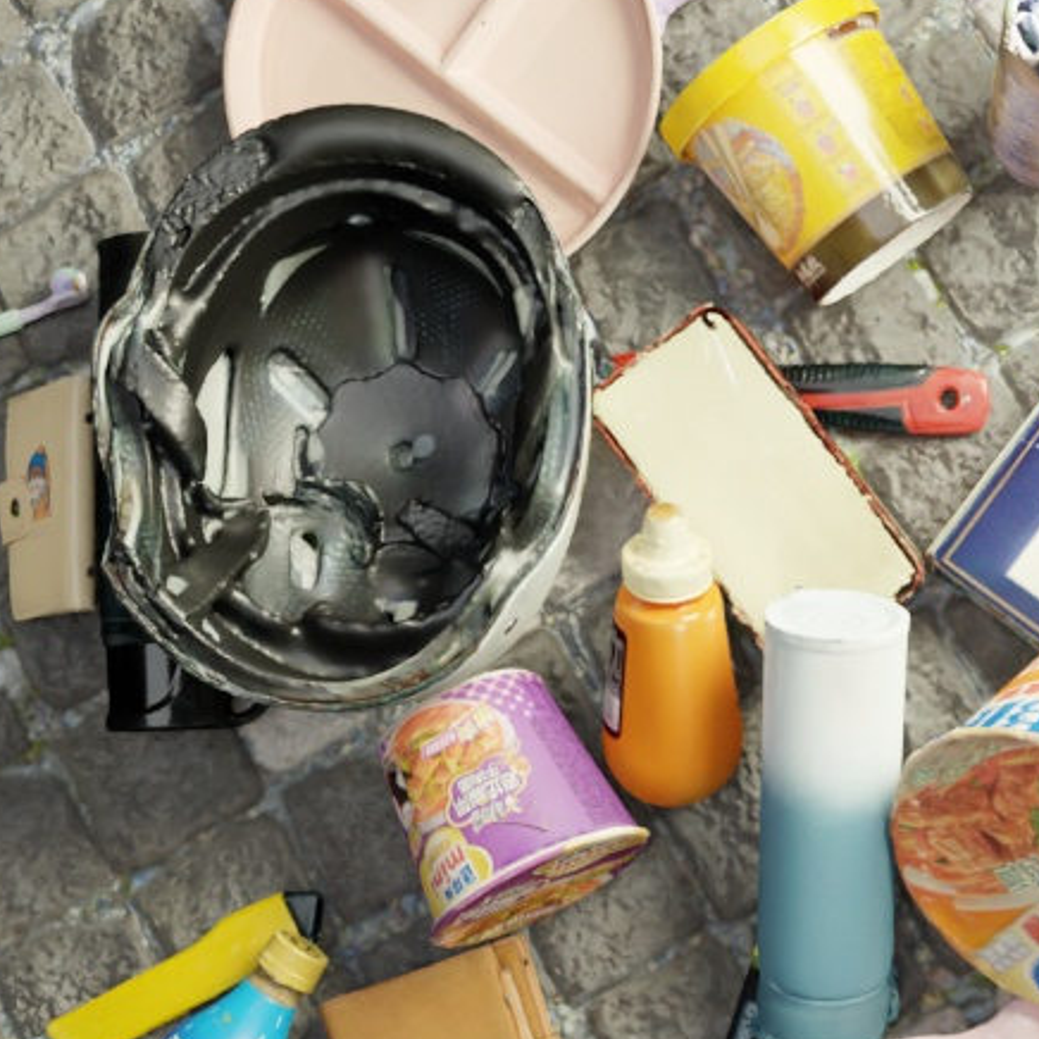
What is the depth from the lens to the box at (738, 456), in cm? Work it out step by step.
Opposite edges: (687, 317), (902, 602)
Physical span parallel to the image plane ≈ 16.8 cm
Span in pixels = √((902 - 687)² + (602 - 317)²) = 357 px
Focal length ≈ 2190 px
Depth = focal length · physical span / span in pixels = 2190 · 16.8 / 357 = 103.1 cm
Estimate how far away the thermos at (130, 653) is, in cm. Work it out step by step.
Opposite edges: (140, 231), (187, 730)
Physical span parallel to the image plane ≈ 24.9 cm
Span in pixels = √((187 - 140)² + (730 - 231)²) = 501 px
Depth = focal length · physical span / span in pixels = 2190 · 24.9 / 501 = 108.8 cm
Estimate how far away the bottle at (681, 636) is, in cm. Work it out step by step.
Opposite edges: (673, 505), (671, 808)
Physical span parallel to the image plane ≈ 14.0 cm
Span in pixels = √((673 - 671)² + (808 - 505)²) = 303 px
Depth = focal length · physical span / span in pixels = 2190 · 14.0 / 303 = 101.2 cm
